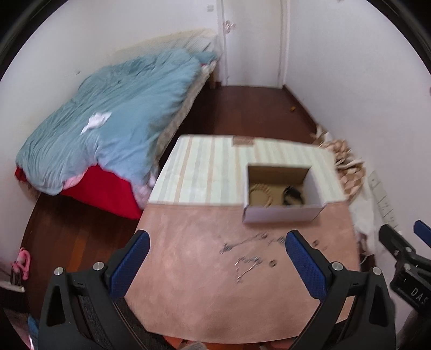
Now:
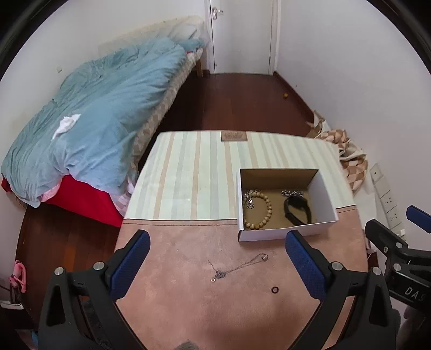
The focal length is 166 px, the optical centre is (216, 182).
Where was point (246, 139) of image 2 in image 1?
[252, 145]
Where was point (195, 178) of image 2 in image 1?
[210, 173]
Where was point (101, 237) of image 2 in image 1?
[113, 230]
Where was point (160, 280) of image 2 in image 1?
[176, 251]
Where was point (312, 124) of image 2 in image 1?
[314, 135]
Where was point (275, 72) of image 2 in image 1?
[284, 85]
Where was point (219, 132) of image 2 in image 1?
[230, 139]
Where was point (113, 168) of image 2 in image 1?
[140, 161]
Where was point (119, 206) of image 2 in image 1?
[139, 196]
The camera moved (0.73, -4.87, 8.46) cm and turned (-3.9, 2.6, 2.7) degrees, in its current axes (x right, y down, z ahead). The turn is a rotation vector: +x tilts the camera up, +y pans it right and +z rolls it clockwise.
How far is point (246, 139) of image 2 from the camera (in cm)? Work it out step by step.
In image 1: (252, 145)
Lens distortion: small
With the camera's turn undone = (252, 145) rotated by (3.9, -2.6, -2.7) degrees = (243, 132)
Shift in y = 132 - 139 = -7 px, too small to triangulate
Depth by eye ≈ 46.2 cm
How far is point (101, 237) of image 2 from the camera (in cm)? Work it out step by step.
In image 1: (113, 230)
Lens distortion: too large to triangulate
Depth by eye ≈ 73.9 cm
